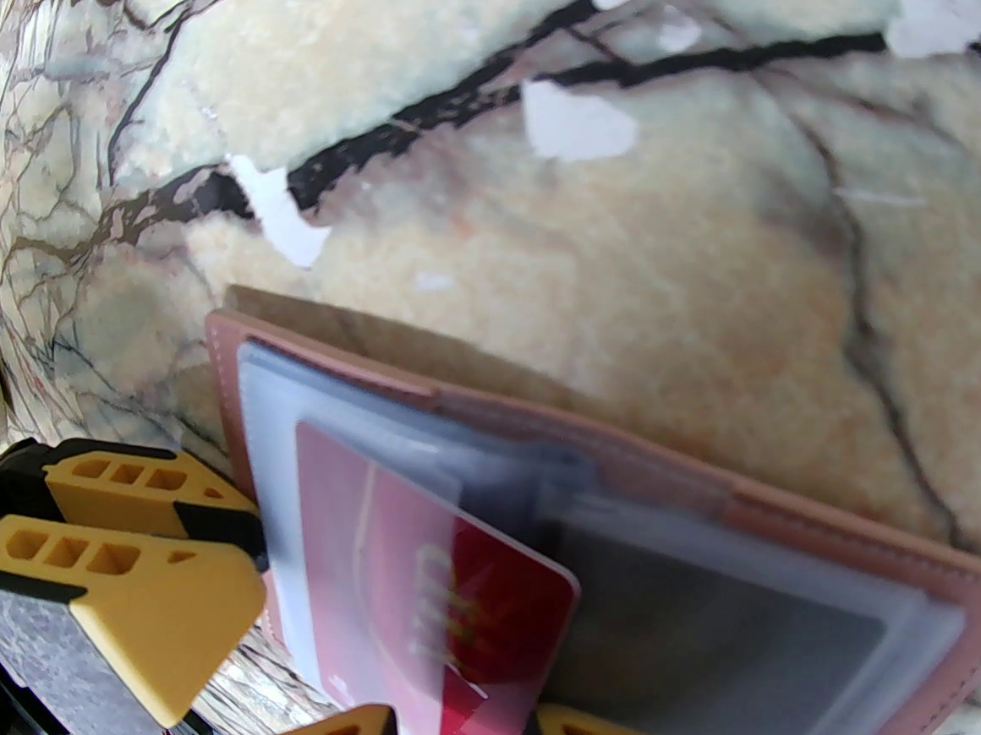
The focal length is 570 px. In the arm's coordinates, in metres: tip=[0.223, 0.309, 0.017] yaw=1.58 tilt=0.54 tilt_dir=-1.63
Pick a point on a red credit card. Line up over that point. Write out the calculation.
Red credit card: pixel (451, 590)
Going straight down, the gripper lands at: (480, 679)
Error right in the image ≈ -0.006 m
Error up in the image ≈ 0.019 m
Image right, in the arm's axes = (cos(yaw), sin(yaw)) = (cos(1.58), sin(1.58)) = (-0.009, 1.000)
Image up, in the arm's axes = (-sin(yaw), cos(yaw)) = (-1.000, -0.009)
Move = error right · image right + error up · image up = -0.006 · (-0.009, 1.000) + 0.019 · (-1.000, -0.009) = (-0.019, -0.006) m
New position = tip + move = (0.223, 0.309) + (-0.019, -0.006) = (0.204, 0.303) m
Distance to move = √((-0.019)² + (-0.006)²) = 0.01992 m
Lined up already (within 0.02 m)? 0.01992 < 0.02, so yes
